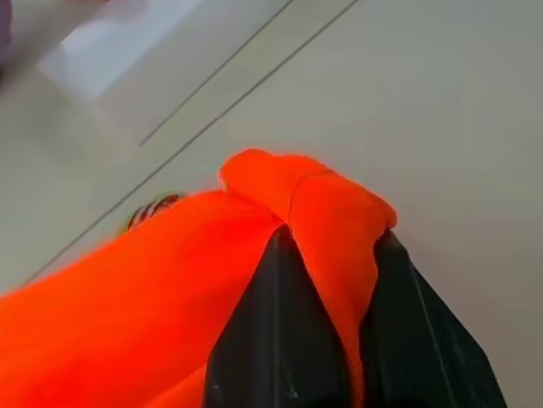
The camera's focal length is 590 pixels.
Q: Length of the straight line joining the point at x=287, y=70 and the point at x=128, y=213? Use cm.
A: 9.4 cm
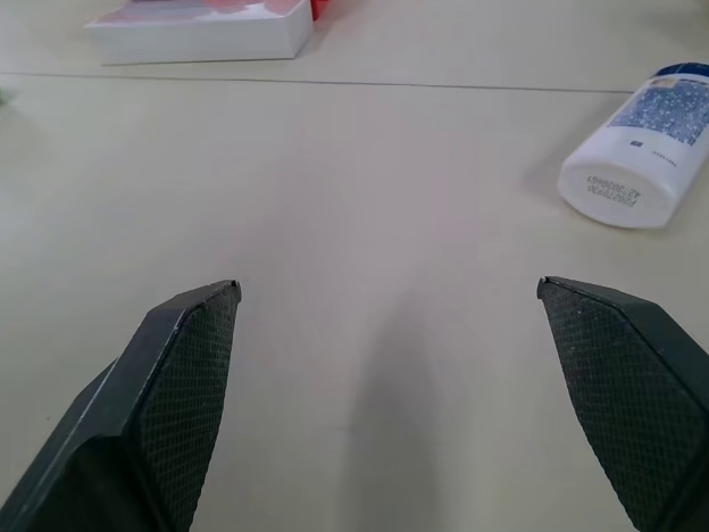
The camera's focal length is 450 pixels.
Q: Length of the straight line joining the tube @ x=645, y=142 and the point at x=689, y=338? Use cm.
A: 15.4 cm
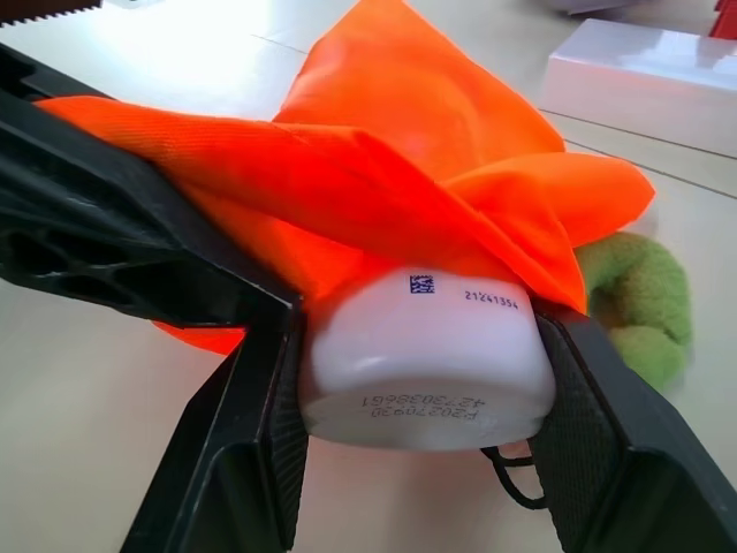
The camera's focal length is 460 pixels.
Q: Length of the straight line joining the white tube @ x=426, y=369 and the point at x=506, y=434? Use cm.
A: 2.5 cm
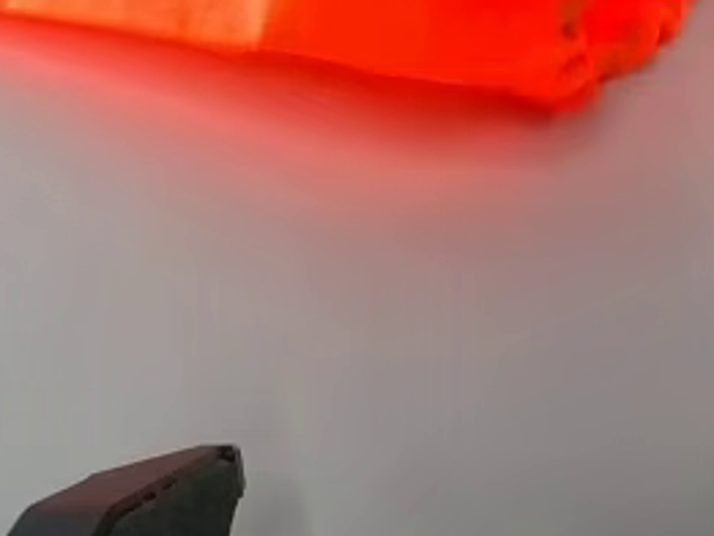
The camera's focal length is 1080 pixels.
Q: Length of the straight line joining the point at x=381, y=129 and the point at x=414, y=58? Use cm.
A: 1.6 cm
